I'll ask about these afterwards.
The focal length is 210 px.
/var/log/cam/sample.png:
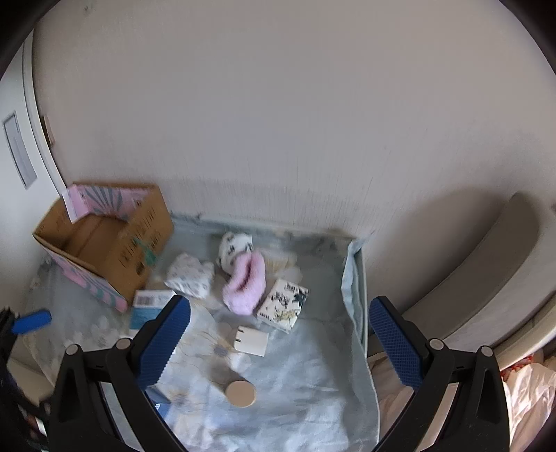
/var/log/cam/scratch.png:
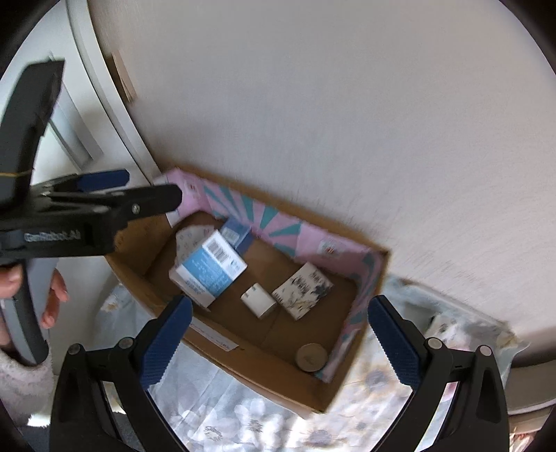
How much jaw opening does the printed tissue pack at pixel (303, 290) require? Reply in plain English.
The real width of the printed tissue pack at pixel (303, 290) is roughly 6.6 cm.
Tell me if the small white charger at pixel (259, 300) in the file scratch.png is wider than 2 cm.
Yes
